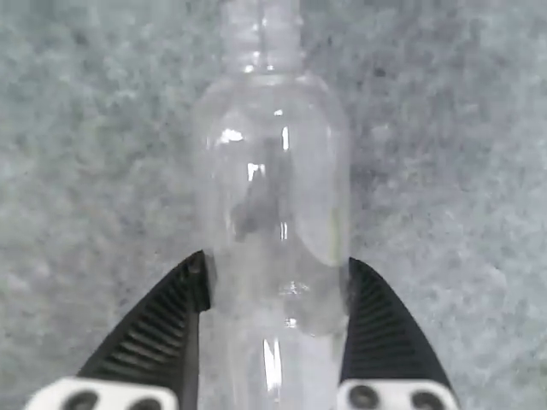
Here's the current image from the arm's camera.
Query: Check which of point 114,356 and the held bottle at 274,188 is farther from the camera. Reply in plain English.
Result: From the camera's viewpoint, the farther of point 114,356 and the held bottle at 274,188 is the held bottle at 274,188.
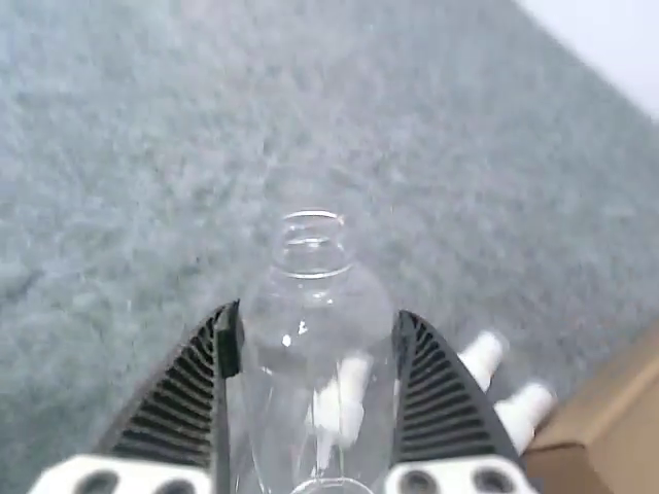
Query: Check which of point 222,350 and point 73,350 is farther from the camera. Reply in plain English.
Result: From the camera's viewpoint, the farther of point 222,350 and point 73,350 is point 73,350.
